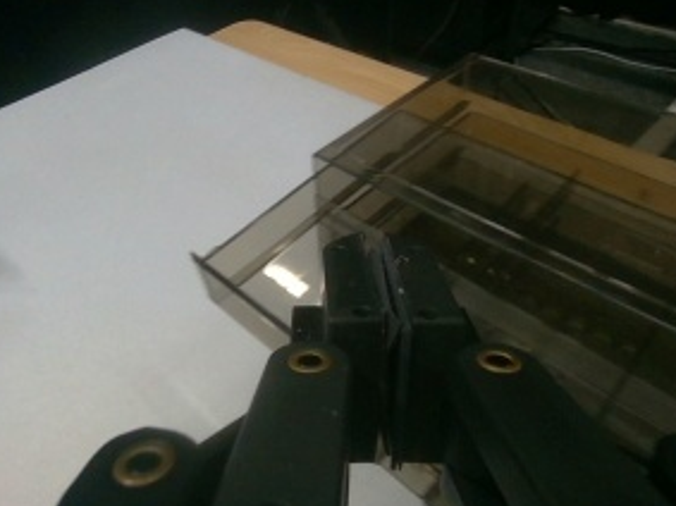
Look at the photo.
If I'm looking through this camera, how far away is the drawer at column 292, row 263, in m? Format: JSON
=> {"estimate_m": 0.240}
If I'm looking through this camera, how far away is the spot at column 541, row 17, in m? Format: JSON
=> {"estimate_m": 1.782}
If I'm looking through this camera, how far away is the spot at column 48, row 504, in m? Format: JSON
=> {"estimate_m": 0.234}
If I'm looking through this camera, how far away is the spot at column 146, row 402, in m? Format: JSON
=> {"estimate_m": 0.269}
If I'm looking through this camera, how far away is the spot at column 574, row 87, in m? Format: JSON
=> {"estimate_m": 0.271}
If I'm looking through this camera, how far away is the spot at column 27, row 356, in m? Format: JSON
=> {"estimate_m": 0.291}
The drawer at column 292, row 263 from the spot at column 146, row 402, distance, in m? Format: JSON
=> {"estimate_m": 0.112}
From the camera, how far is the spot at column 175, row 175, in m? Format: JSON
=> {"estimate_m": 0.406}
